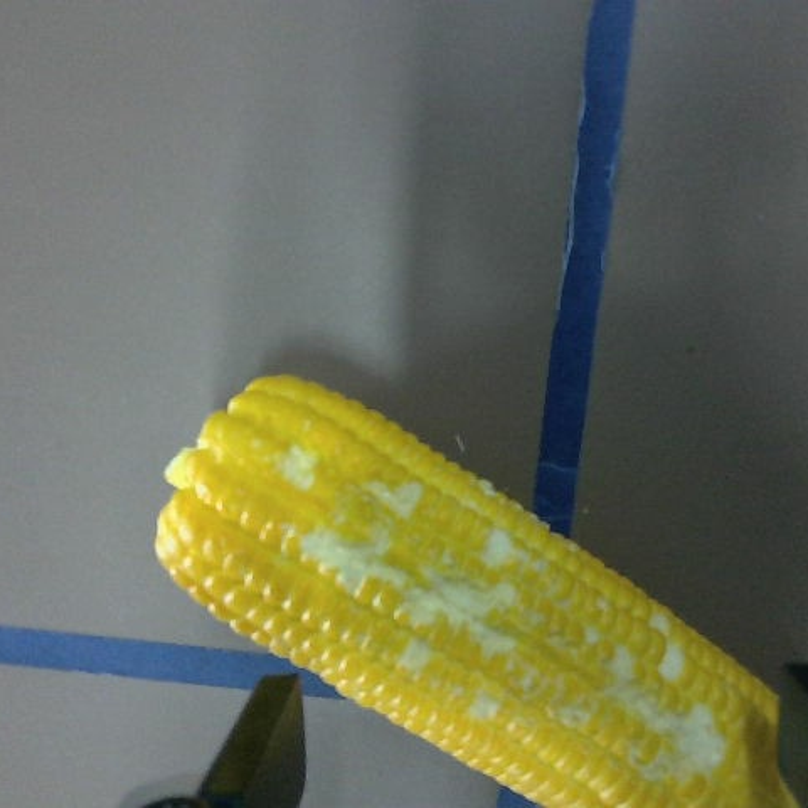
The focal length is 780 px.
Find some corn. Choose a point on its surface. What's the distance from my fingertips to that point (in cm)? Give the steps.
Where the fingertips would meet: at (534, 687), depth ≈ 16.0 cm
Corn: at (470, 625), depth ≈ 14.6 cm
Forward = object depth - fingertip depth = 14.6 - 16.0 = -1.4 cm
Right of the fingertips ≈ -1.3 cm
Down from the fingertips ≈ -1.7 cm
Total distance = sqrt(forward^2 + right^2 + down^2) = sqrt((-1.4)^2 + (-1.3)^2 + (-1.7)^2) = 2.6 cm
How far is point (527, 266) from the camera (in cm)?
18.4
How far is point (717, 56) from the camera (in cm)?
17.9
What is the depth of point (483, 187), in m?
0.182
